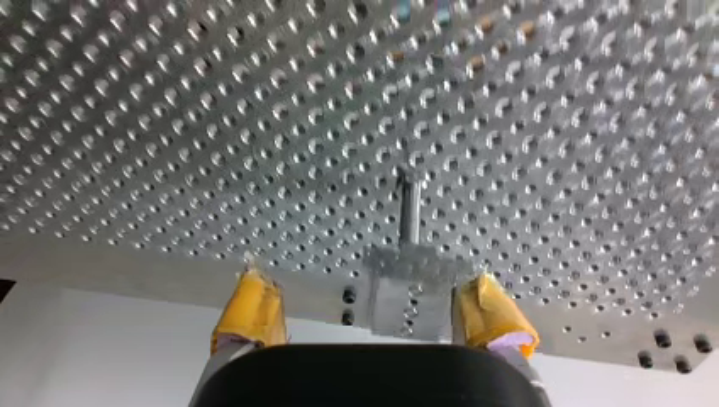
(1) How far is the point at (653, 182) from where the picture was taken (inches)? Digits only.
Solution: 11.6
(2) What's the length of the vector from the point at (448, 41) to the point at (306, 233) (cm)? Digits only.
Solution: 16.5
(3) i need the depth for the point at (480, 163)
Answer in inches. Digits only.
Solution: 11.8
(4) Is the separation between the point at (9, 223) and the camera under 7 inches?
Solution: No.
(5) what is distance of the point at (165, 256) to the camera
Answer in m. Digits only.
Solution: 0.393
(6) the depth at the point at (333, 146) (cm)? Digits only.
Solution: 30.3
